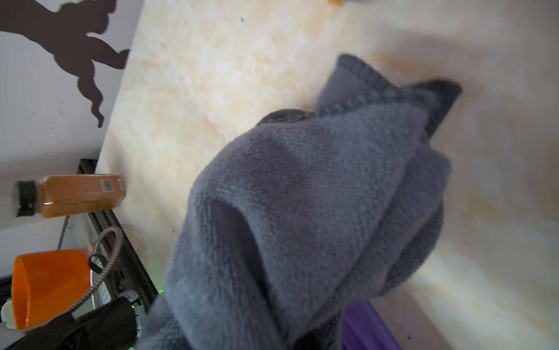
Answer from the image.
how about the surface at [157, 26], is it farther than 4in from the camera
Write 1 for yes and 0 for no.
1
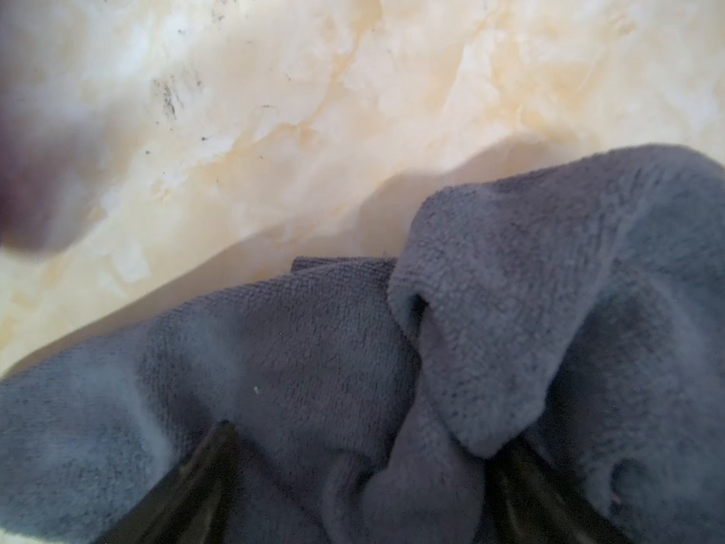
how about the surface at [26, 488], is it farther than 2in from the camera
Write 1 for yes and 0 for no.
1
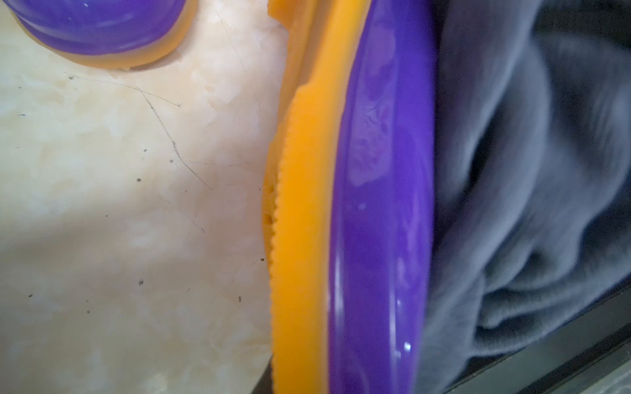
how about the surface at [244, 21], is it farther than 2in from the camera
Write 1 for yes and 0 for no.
1
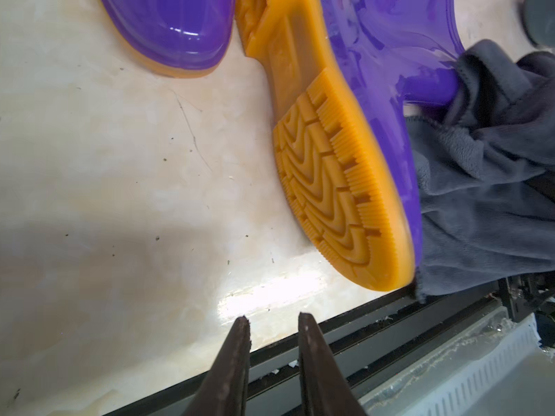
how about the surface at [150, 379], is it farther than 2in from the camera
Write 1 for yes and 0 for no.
1
